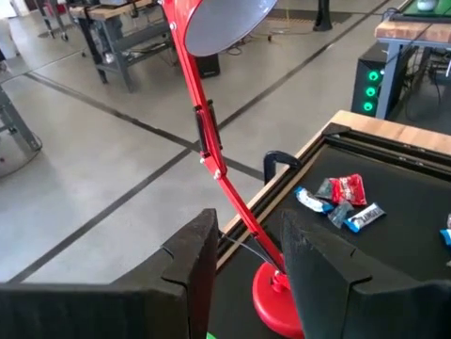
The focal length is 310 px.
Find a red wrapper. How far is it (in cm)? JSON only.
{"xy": [347, 185], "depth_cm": 68.6}
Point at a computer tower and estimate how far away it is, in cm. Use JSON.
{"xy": [371, 60], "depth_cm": 203.9}
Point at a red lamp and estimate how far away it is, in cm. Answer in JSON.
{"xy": [210, 23], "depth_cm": 30.3}
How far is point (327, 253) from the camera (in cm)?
7.1
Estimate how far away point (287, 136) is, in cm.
240.1
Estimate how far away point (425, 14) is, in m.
1.511
